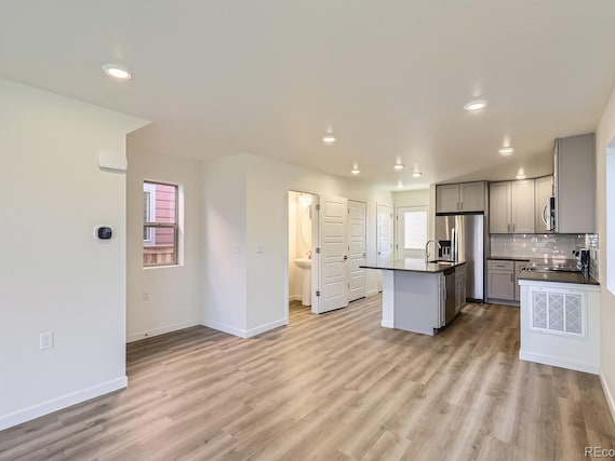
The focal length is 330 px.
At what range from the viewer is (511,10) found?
156 centimetres

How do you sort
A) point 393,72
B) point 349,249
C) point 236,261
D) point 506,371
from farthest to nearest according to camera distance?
point 349,249 → point 236,261 → point 506,371 → point 393,72

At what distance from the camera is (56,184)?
2.58 m

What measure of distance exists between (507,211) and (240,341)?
214 inches

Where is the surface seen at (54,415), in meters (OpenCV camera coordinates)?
(-1.91, 1.39, 2.51)

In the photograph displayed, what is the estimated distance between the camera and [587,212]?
3.37 metres

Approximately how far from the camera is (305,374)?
3.21m

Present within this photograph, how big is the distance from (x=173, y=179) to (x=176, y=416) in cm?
305

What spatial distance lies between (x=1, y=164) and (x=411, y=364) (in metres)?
3.88

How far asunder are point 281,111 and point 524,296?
3.16 m

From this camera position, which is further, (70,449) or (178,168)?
(178,168)

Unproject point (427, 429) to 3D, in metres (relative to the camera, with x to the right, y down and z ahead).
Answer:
(0.83, 1.38, 2.30)

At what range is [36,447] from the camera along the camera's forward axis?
84.2 inches

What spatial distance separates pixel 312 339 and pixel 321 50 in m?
3.37

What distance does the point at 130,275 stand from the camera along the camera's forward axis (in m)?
4.11

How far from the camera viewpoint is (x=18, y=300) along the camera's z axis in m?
2.40

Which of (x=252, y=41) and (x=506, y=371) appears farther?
(x=506, y=371)

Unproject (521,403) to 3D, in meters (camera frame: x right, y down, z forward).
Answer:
(1.70, 1.38, 2.64)

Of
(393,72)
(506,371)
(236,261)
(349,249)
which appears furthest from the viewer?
(349,249)

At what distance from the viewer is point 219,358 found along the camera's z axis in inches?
141

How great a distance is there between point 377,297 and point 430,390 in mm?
4036

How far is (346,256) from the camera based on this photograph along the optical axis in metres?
6.13

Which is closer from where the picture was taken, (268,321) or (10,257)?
(10,257)
